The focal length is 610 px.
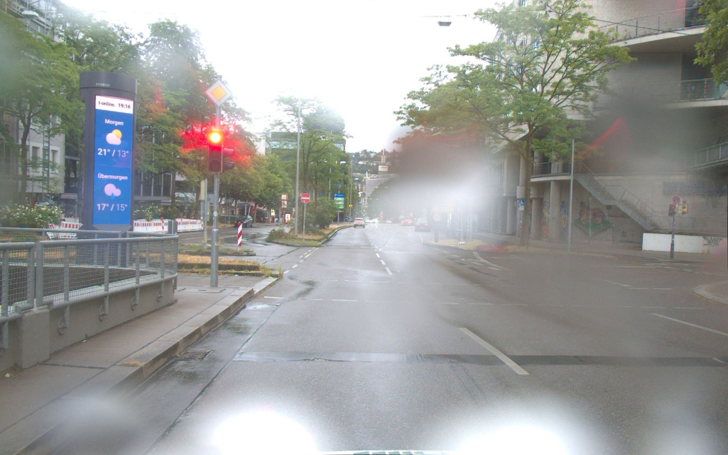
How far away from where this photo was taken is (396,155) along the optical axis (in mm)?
41891

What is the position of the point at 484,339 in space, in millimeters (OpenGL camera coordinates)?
(1559, -1514, -8377)

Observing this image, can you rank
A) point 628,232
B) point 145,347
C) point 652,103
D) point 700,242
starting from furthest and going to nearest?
point 628,232, point 652,103, point 700,242, point 145,347

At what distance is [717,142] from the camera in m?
40.9

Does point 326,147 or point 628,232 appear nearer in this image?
point 628,232

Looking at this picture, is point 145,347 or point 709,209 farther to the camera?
point 709,209

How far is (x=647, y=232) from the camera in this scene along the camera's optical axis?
3796 cm

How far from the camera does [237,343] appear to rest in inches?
307

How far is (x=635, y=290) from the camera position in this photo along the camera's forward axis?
15757 mm

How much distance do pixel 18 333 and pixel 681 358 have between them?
717 centimetres

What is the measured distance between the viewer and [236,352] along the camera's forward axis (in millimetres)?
7499

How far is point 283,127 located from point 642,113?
26.5 metres

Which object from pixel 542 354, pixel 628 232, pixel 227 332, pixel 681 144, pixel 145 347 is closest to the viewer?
pixel 145 347

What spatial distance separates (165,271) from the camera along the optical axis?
371 inches

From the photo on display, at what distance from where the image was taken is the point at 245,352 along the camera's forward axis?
290 inches

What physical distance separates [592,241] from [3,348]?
142 ft

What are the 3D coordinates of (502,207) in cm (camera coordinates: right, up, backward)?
(1599, 190, -7373)

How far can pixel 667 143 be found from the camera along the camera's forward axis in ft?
162

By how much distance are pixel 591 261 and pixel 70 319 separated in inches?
1018

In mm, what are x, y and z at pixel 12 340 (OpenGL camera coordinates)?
(-3165, -986, -5416)

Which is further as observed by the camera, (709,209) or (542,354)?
(709,209)

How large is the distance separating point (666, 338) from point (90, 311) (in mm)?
7671

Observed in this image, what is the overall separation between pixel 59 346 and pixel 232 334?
2.53m
